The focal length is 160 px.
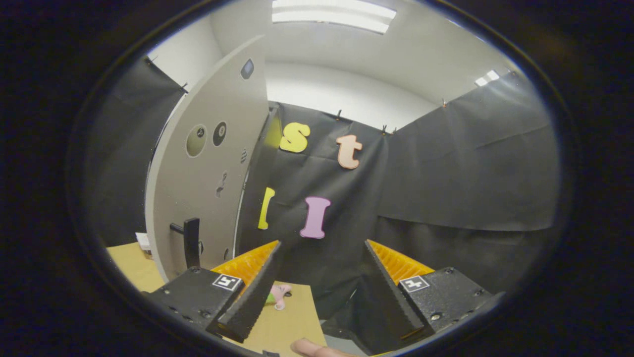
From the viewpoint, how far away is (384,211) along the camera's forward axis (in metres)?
0.980

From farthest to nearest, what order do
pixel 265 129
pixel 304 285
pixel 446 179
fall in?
pixel 304 285, pixel 446 179, pixel 265 129

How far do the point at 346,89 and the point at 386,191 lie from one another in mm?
1122

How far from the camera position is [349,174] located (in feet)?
3.500

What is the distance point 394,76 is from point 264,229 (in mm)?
2156

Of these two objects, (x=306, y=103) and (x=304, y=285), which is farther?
(x=306, y=103)

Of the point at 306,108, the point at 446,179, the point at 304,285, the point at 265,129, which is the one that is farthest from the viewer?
the point at 306,108

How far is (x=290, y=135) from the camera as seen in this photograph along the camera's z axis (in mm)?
1034

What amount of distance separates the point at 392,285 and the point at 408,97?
6.451ft

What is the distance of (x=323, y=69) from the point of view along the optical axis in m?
1.337

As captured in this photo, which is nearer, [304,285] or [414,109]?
[304,285]

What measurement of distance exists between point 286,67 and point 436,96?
1.834 metres

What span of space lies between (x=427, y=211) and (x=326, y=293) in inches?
38.44

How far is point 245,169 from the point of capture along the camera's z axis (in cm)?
44.8

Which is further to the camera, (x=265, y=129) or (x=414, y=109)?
(x=414, y=109)

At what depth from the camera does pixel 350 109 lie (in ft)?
3.972

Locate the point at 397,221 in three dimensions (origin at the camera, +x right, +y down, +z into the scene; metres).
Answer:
(0.453, 0.254, 0.880)

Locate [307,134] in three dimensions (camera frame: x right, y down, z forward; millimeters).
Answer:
(-97, -392, 1053)

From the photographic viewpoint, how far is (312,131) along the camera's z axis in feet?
3.494

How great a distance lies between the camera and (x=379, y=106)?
1267 millimetres

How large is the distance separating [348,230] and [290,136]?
817mm

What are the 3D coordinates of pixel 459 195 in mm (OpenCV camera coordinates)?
(586, 49, 508)

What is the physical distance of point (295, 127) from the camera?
3.424 feet
